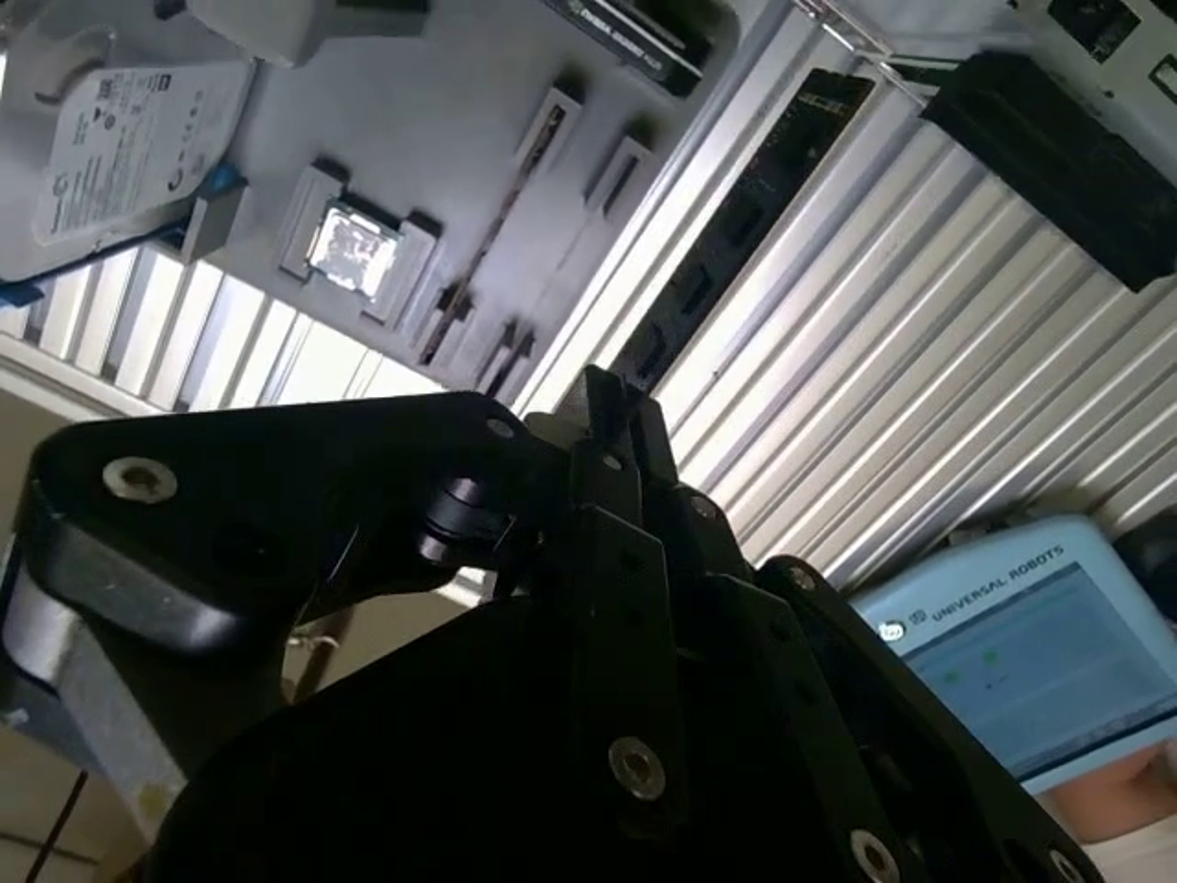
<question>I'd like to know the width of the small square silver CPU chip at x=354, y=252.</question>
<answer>Around 0.04 m, I'd say.</answer>
